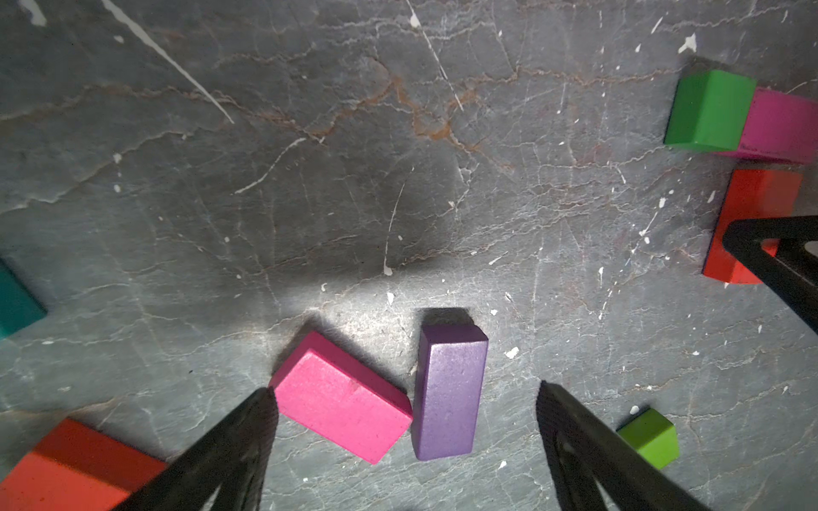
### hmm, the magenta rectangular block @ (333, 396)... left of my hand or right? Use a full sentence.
Relative to the gripper, the magenta rectangular block @ (333, 396) is on the left.

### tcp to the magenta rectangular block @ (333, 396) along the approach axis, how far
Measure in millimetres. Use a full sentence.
Along the gripper's pointing direction, the magenta rectangular block @ (333, 396) lies ahead of the fingertips by 17 millimetres.

